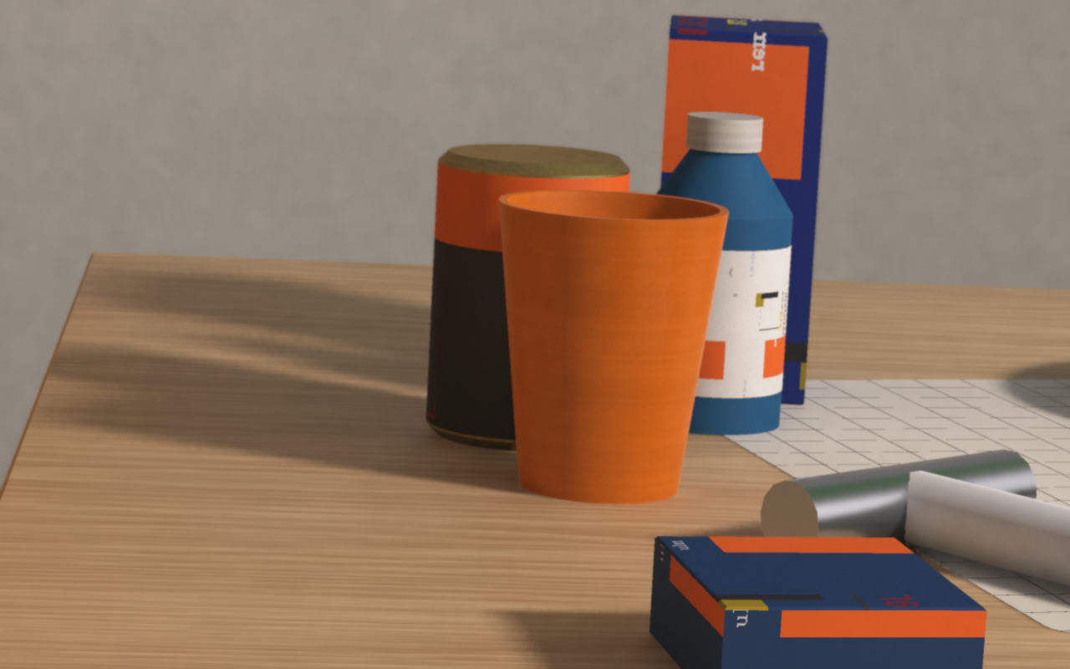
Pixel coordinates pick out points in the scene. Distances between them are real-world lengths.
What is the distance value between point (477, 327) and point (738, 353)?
11.5 cm

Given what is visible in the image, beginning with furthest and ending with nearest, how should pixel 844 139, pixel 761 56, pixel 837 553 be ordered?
pixel 844 139, pixel 761 56, pixel 837 553

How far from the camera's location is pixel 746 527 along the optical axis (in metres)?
1.123

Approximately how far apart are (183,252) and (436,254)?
310.5cm

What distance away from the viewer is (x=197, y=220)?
431.7 centimetres

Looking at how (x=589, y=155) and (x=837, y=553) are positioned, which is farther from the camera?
(x=589, y=155)

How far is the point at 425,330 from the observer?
150.0 cm

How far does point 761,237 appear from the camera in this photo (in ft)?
4.184

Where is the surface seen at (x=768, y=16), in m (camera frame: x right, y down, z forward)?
(0.327, -0.446, 4.553)

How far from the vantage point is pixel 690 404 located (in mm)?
1162

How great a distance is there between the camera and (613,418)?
44.89 inches

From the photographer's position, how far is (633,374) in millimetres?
1137

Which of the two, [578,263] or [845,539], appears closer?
[845,539]

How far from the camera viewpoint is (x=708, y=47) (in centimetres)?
133.5

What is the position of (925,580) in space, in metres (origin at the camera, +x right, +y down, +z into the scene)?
(0.111, 0.070, 0.926)

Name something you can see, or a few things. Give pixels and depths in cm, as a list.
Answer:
- box (808, 605): 89.0 cm
- cup (606, 336): 113.2 cm

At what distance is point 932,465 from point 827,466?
125mm

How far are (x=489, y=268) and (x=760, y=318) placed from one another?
123mm
